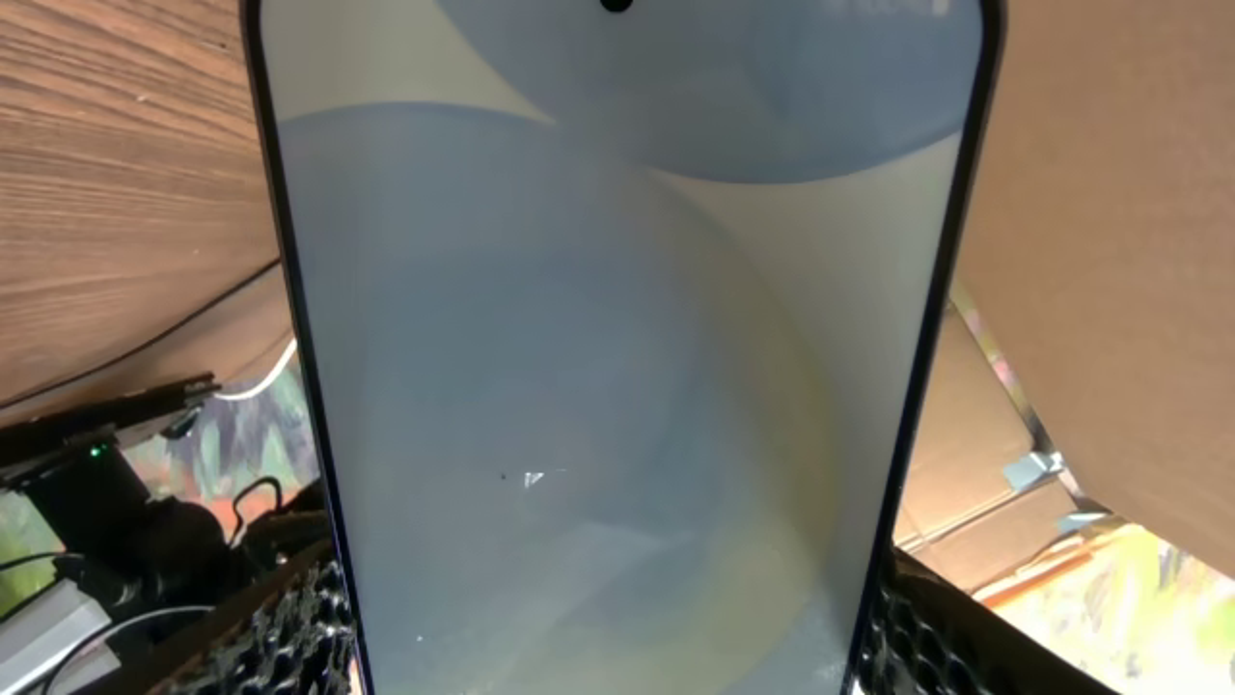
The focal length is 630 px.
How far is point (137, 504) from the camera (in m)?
0.490
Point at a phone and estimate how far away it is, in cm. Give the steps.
Position in the image: (618, 389)
Endpoints: (301, 347), (933, 347)
Apparent size = 933 - 301 = 632 px
Actual size ≈ 7.3 cm
Depth = focal length × actual size / apparent size = 630 × 7.3 / 632 = 7.3 cm
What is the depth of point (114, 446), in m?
0.497
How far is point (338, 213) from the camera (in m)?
0.068
